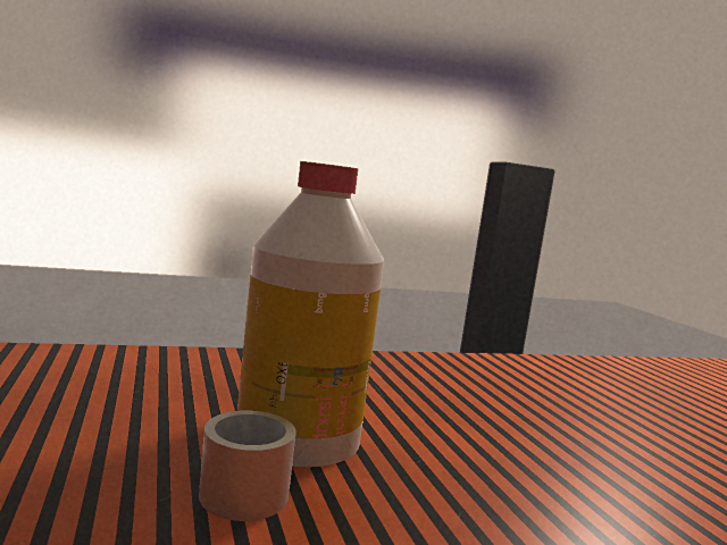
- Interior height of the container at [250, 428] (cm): 2.9
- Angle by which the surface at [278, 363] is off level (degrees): 90
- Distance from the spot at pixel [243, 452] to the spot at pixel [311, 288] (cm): 8.0
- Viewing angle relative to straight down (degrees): 81
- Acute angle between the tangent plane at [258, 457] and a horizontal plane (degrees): 90
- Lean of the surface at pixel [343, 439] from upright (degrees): 1
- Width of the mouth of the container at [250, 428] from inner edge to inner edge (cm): 3.1
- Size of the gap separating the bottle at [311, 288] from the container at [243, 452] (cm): 1.3
